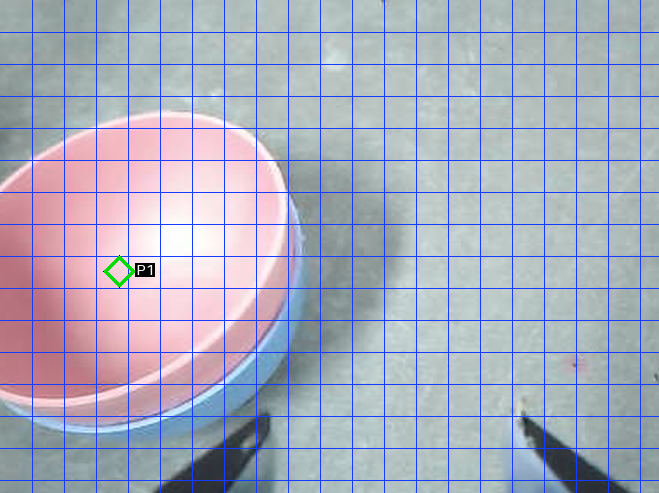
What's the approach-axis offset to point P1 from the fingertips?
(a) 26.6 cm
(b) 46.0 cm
a
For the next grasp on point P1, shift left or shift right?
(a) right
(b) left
b
